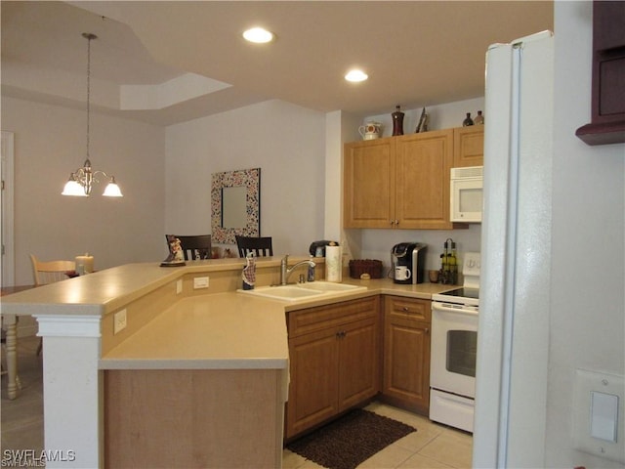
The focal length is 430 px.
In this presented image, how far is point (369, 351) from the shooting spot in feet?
10.2

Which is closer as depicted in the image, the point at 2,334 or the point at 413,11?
the point at 413,11

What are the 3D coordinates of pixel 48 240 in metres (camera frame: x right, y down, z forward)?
(-3.05, 0.07, 4.93)

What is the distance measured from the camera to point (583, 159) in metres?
0.57

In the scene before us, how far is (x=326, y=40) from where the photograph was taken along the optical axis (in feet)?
7.78

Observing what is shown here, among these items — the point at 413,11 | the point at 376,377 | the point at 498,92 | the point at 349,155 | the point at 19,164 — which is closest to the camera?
the point at 498,92

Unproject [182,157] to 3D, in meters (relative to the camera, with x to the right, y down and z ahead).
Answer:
(-1.76, -1.04, 5.77)

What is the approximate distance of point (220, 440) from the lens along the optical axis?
4.92 feet

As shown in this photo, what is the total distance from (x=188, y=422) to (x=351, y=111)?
10.1 feet

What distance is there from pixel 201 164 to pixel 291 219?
174 cm

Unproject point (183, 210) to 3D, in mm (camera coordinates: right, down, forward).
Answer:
(-1757, -325, 5801)

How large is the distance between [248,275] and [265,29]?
1505 mm

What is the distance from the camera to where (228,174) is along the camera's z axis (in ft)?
16.7

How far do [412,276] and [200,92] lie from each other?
285cm

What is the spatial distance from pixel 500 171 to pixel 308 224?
367 centimetres

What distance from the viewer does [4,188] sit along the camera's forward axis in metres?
4.59

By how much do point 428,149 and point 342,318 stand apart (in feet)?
4.93

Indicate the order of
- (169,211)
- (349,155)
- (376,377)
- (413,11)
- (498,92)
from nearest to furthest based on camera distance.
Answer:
(498,92) < (413,11) < (376,377) < (349,155) < (169,211)

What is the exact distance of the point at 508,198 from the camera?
668 millimetres

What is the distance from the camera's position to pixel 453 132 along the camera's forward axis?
10.5 ft

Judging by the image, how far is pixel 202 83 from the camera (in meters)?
4.41

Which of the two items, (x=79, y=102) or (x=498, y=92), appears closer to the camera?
(x=498, y=92)

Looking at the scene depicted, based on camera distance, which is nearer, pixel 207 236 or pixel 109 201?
pixel 207 236
